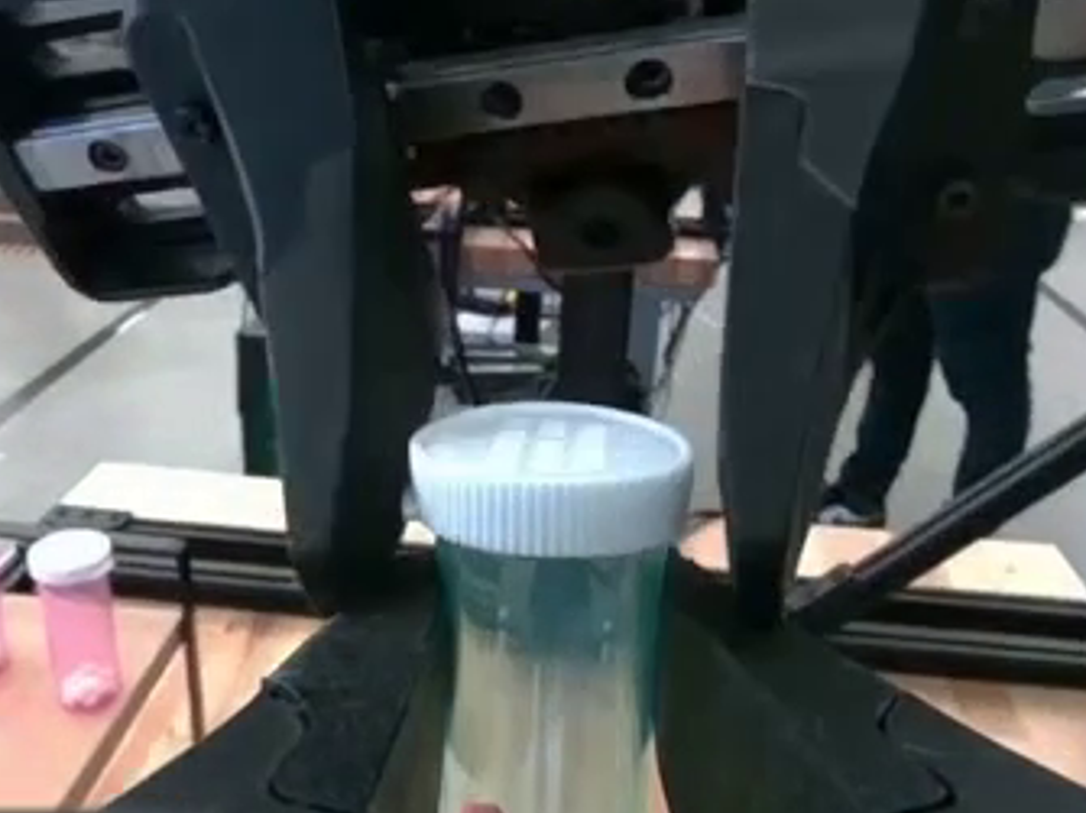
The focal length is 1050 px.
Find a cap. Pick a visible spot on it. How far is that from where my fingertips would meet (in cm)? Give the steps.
Where the fingertips would meet: at (564, 609), depth ≈ 11.0 cm
Cap: at (549, 480), depth ≈ 9.7 cm
Ahead = object depth - fingertip depth = 9.7 - 11.0 = -1.3 cm
Right of the fingertips ≈ -0.3 cm
Down from the fingertips ≈ -1.4 cm
Total distance = sqrt(ahead^2 + right^2 + down^2) = sqrt((-1.3)^2 + (-0.3)^2 + (-1.4)^2) = 1.9 cm
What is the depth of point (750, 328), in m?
0.105
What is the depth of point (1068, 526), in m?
2.238
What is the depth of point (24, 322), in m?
3.486
